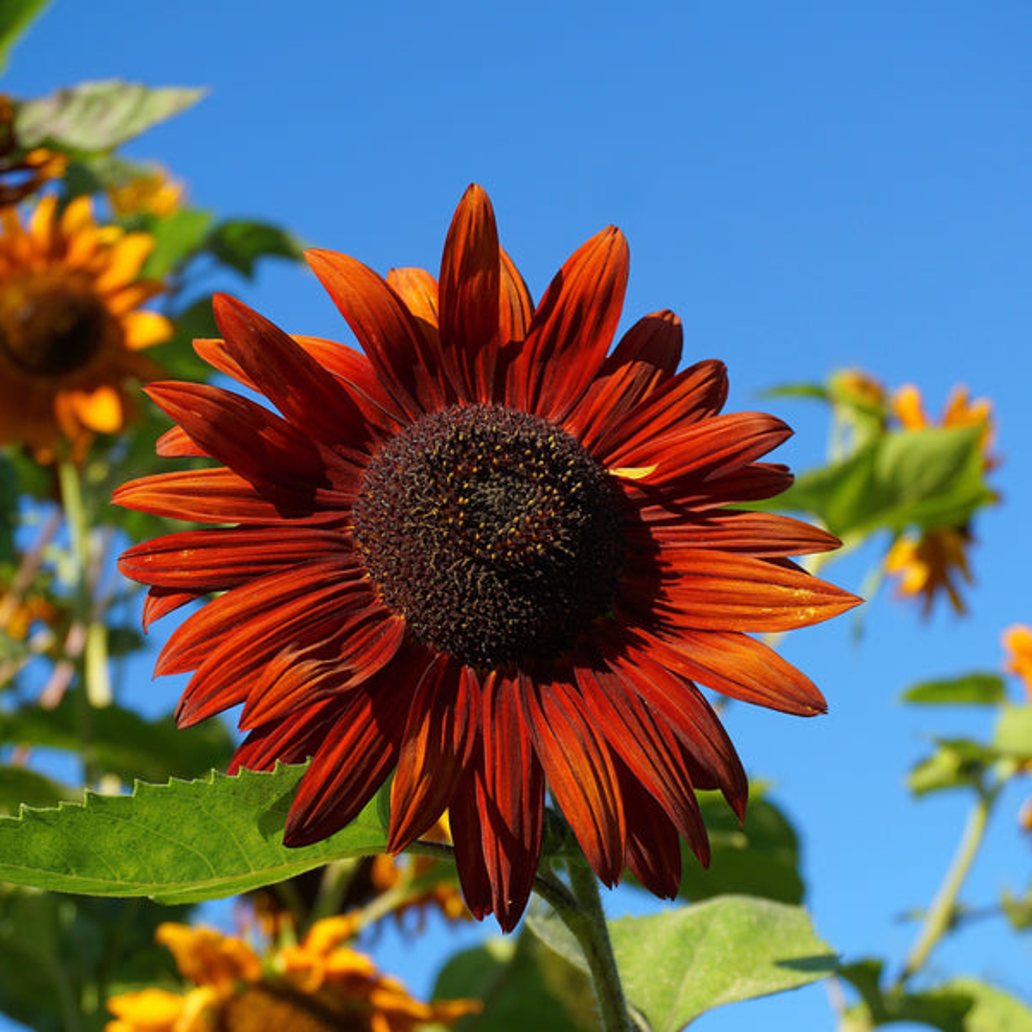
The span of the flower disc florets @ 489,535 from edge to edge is 2 in.
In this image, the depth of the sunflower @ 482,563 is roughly 16 in.
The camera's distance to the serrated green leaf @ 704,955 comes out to 18 in.
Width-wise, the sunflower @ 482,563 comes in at 6 in.
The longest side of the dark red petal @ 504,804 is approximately 2 in.
